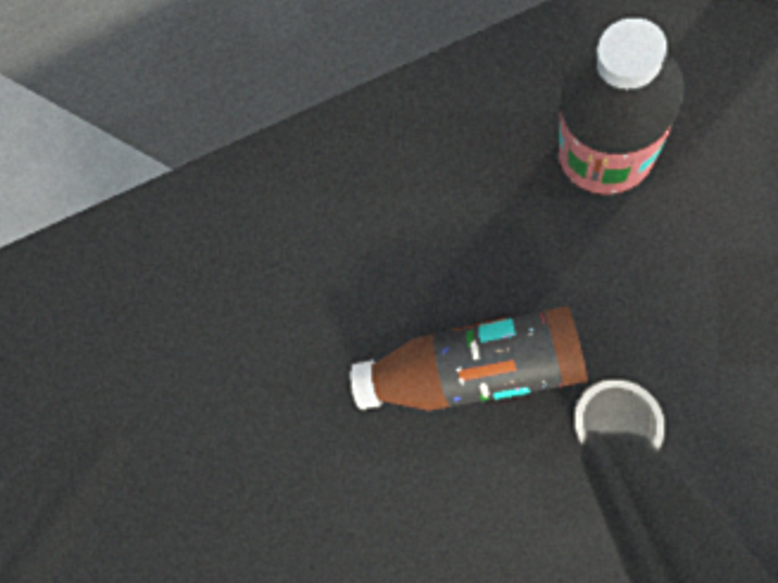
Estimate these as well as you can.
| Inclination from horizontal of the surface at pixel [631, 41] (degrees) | 0 |
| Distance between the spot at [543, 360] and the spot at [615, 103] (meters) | 0.159 |
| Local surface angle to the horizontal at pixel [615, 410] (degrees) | 0 |
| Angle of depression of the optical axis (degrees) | 75 |
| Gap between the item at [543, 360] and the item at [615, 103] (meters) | 0.081 |
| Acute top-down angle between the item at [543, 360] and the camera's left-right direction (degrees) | 11 |
